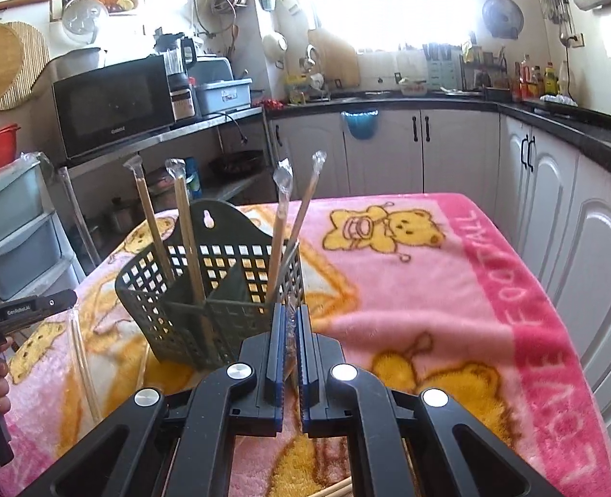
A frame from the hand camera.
nearer item, the surface at (210, 246) vs the surface at (131, 23) - the surface at (210, 246)
depth reading for the utensil basket at (216, 305) - 223 millimeters
the blanket at (427, 289) range from camera - 353 millimeters
the microwave at (114, 105) vs the surface at (429, 112) farther - the surface at (429, 112)
the surface at (404, 227) depth (from camera) - 504 millimeters
distance from camera to the surface at (40, 211) - 601 millimeters
the surface at (319, 206) z-depth - 639 millimeters
